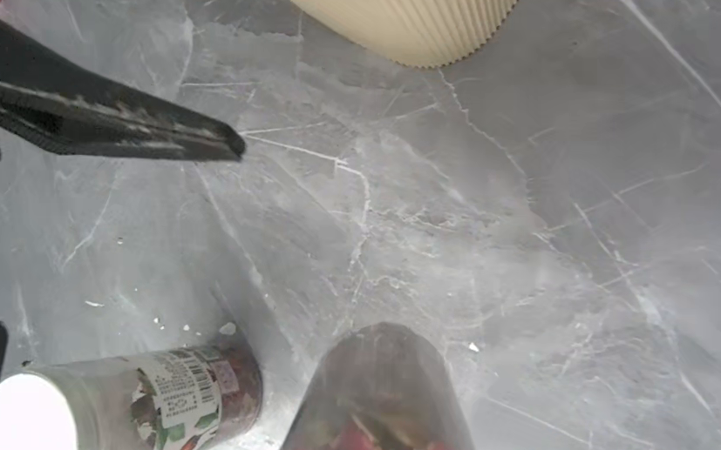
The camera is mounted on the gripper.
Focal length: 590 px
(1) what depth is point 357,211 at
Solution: About 40.5 cm.
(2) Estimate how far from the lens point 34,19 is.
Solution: Approximately 52.9 cm.
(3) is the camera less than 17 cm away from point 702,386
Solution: No
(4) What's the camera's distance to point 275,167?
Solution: Its depth is about 43.0 cm.
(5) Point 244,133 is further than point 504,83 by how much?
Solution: About 5.8 cm.
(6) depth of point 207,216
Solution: 44.4 cm from the camera.
